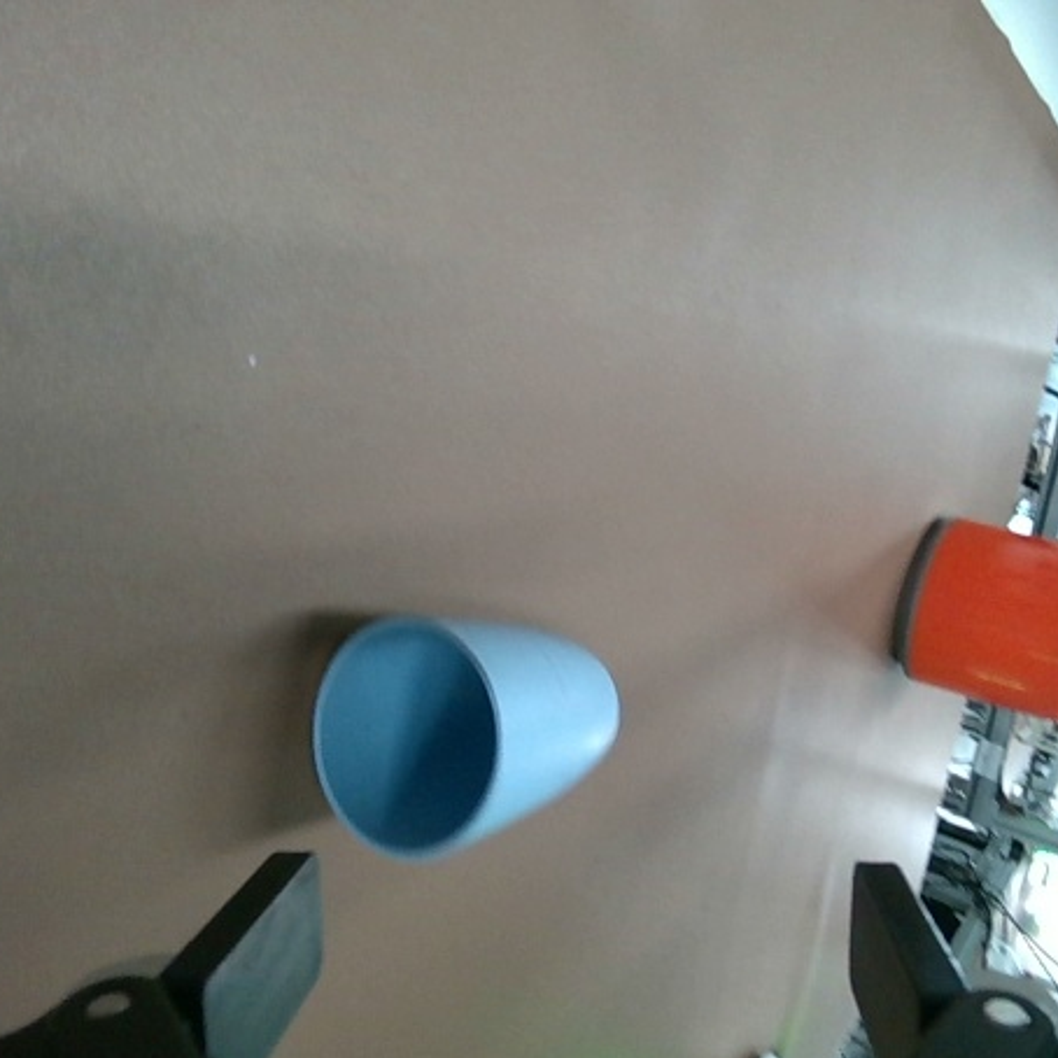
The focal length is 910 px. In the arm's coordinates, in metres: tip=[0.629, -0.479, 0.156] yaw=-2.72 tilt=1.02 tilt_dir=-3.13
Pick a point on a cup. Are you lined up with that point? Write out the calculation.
Cup: at (457, 728)
Spot straight below the gripper: (118, 664)
Gap right in the picture ≈ 0.107 m
Gap up in the picture ≈ -0.079 m
Picture right, in the arm's axes = (cos(yaw), sin(yaw)) = (cos(-2.72), sin(-2.72)) = (-0.912, -0.409)
Picture up, in the arm's axes = (-sin(yaw), cos(yaw)) = (0.409, -0.912)
Move = gap right × picture right + gap up × picture up = 0.107 × (-0.912, -0.409) + (-0.079) × (0.409, -0.912) = (-0.130, 0.028) m
Goal = tip + move = (0.629, -0.479) + (-0.130, 0.028) = (0.499, -0.451) m
Length of the move = √((-0.130)² + 0.028²) = 0.133 m
Lined up (within 0.02 m)? 0.133 ≥ 0.02, so no
